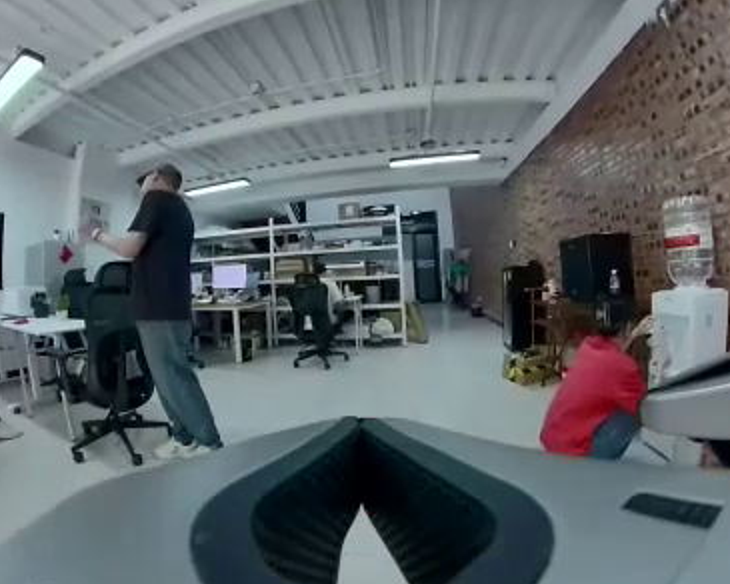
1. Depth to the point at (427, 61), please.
around 2356 mm
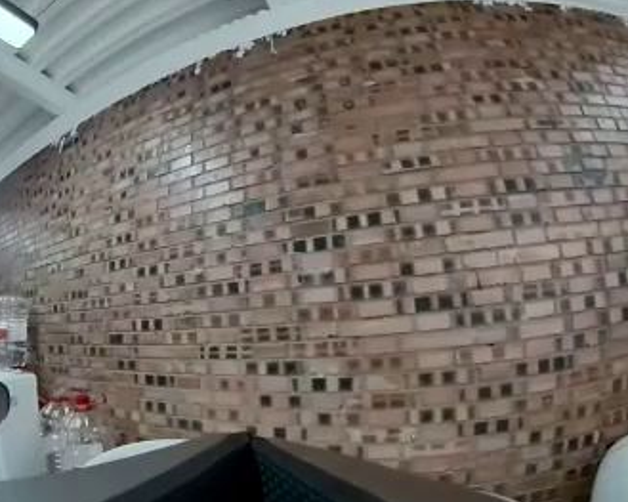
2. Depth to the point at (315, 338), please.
around 978 mm
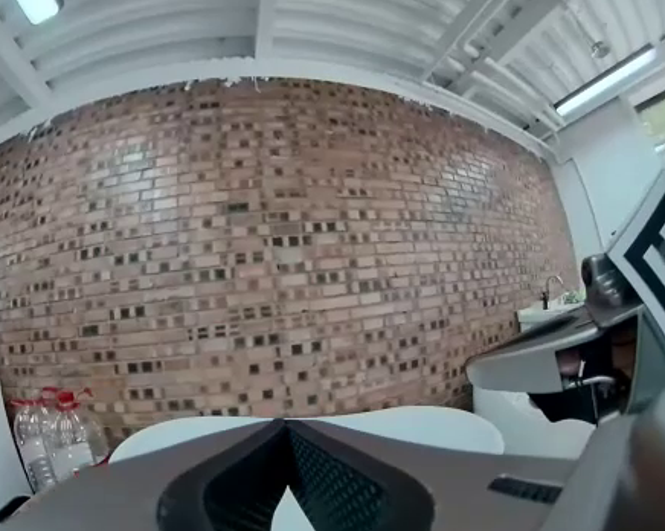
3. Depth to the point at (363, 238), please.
around 1205 mm
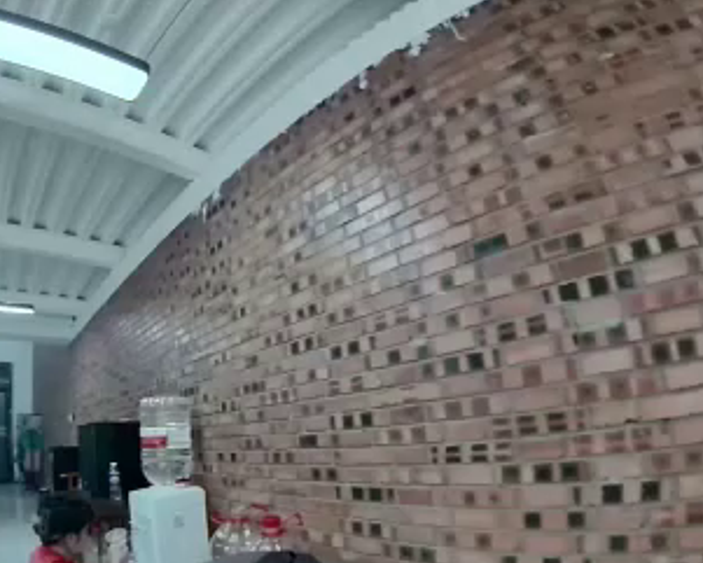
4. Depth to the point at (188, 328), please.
around 1940 mm
